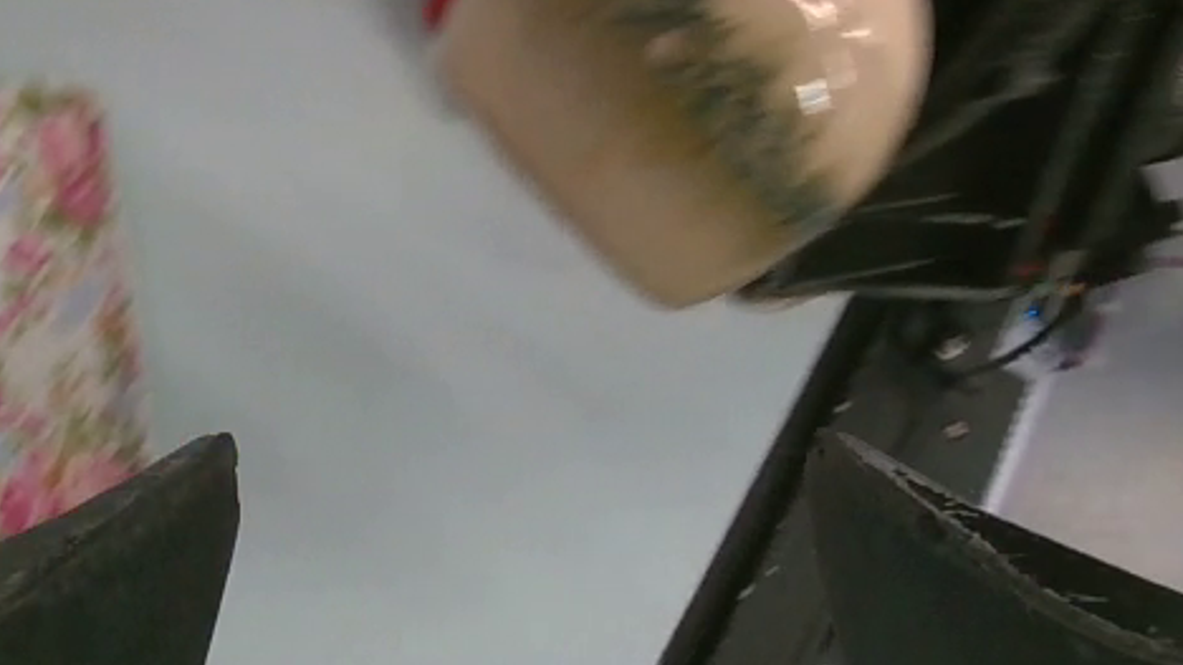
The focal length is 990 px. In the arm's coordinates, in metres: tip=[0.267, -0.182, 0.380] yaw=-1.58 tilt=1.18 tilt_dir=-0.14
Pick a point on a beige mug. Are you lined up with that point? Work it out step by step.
Beige mug: pixel (688, 44)
Spot straight below the gripper: (310, 570)
Offset right in the image: about 0.035 m
Offset up in the image: about 0.080 m
Image right, in the arm's axes = (cos(yaw), sin(yaw)) = (cos(-1.58), sin(-1.58)) = (-0.009, -1.000)
Image up, in the arm's axes = (-sin(yaw), cos(yaw)) = (1.000, -0.009)
Move = offset right * image right + offset up * image up = 0.035 * (-0.009, -1.000) + 0.080 * (1.000, -0.009) = (0.080, -0.036) m
Goal = tip + move = (0.267, -0.182) + (0.080, -0.036) = (0.347, -0.218) m
Length of the move = sqrt(0.080^2 + (-0.036)^2) = 0.088 m
Lined up (within 0.02 m)? 0.088 >= 0.02, so no
